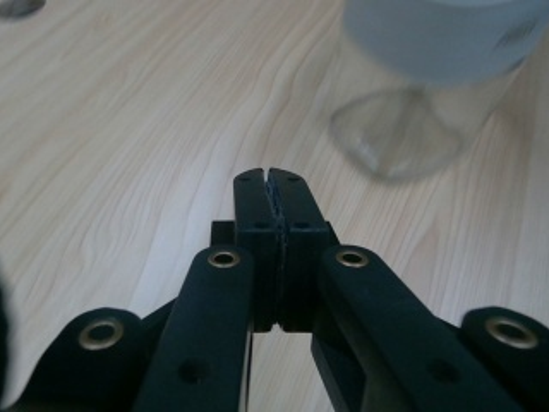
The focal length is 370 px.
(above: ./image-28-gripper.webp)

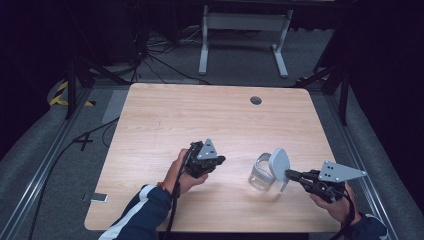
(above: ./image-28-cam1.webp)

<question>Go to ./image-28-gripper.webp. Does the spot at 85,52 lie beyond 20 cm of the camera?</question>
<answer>Yes.</answer>
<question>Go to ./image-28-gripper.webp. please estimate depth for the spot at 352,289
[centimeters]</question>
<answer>6.9</answer>
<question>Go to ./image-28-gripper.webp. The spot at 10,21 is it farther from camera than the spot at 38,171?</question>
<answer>Yes.</answer>
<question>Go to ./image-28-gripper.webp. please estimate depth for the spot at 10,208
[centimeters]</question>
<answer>20.7</answer>
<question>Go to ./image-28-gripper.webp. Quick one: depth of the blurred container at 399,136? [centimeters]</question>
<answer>23.9</answer>
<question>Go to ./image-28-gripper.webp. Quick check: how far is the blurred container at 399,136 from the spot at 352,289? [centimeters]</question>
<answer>19.0</answer>
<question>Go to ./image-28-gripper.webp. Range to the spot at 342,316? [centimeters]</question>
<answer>6.8</answer>
